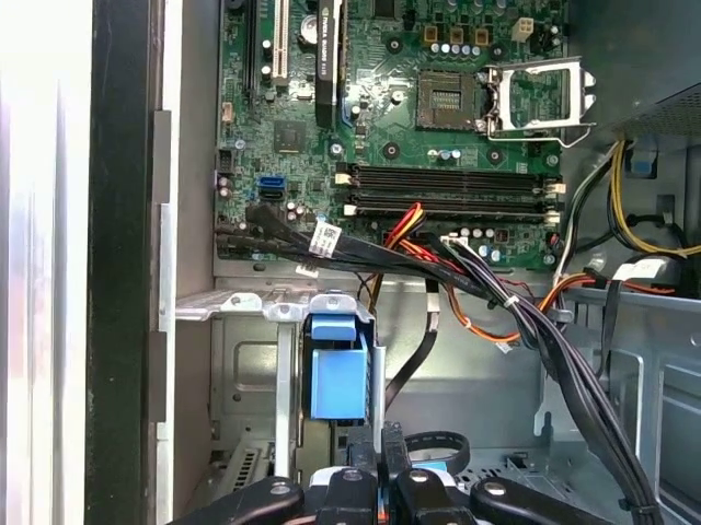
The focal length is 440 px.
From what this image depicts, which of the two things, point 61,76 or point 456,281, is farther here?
point 61,76

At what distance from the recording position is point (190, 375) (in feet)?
0.83

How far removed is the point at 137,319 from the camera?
0.468ft

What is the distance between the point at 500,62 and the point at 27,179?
1.133 ft

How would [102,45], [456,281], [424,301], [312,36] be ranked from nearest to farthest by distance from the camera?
[102,45], [456,281], [312,36], [424,301]

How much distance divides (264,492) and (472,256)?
0.20 m

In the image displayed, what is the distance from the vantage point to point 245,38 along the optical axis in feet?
0.97

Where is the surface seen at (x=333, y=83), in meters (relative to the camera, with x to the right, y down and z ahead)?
(-0.008, -0.099, 0.233)

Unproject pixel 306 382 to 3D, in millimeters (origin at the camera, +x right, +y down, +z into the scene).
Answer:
(-16, 45, 168)

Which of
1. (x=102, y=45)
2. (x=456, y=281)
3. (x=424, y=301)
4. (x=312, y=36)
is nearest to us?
(x=102, y=45)

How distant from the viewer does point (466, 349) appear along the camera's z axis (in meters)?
0.33

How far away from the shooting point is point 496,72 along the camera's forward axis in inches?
11.99

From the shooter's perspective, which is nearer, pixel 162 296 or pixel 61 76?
pixel 162 296

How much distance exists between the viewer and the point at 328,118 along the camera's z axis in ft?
0.85

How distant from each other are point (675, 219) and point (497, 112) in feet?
0.54

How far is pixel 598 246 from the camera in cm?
32.7

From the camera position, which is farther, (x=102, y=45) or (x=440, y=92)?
(x=440, y=92)

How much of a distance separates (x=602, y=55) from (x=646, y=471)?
25.2cm

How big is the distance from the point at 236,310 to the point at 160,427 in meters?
0.05

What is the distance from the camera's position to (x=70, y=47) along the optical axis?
0.30 m

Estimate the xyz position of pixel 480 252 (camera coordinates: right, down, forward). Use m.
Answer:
(0.092, -0.010, 0.304)

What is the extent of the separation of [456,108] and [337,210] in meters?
0.11

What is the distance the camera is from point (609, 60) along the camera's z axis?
10.77 inches
